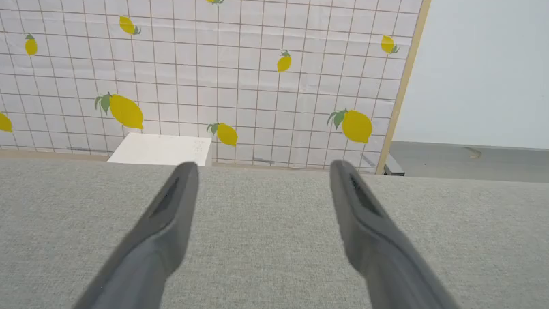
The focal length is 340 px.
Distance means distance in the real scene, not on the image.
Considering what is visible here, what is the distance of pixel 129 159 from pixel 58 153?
0.29 m

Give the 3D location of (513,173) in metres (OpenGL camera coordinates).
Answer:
(0.833, -0.066, -1.216)

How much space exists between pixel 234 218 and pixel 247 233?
0.02 meters

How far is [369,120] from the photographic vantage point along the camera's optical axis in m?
0.89

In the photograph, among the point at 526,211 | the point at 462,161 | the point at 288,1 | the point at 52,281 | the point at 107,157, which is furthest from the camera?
the point at 462,161

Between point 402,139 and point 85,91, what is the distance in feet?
3.12

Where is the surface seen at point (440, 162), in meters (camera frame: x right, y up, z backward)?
(0.575, -0.025, -1.202)

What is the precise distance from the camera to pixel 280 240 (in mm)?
268

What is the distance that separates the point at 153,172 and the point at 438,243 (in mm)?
284

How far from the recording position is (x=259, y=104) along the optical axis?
85.0 cm

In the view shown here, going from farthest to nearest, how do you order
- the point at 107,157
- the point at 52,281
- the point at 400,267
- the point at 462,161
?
the point at 462,161, the point at 107,157, the point at 52,281, the point at 400,267

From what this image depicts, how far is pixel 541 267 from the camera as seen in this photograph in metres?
0.27

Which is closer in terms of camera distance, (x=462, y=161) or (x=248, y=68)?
(x=248, y=68)

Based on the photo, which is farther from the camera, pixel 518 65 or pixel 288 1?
pixel 518 65

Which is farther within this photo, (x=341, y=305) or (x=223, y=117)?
(x=223, y=117)

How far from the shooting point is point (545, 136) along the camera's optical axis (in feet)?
3.78

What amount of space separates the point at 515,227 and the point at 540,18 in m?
0.93

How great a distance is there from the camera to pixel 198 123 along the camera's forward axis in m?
0.87

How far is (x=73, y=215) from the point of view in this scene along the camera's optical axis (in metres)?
0.28

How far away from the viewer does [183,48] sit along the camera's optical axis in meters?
0.77

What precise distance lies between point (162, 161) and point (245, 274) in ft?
1.95

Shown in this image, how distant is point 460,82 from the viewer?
103.8 cm

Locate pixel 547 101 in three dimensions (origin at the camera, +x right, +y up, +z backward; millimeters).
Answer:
(857, 168, -1087)
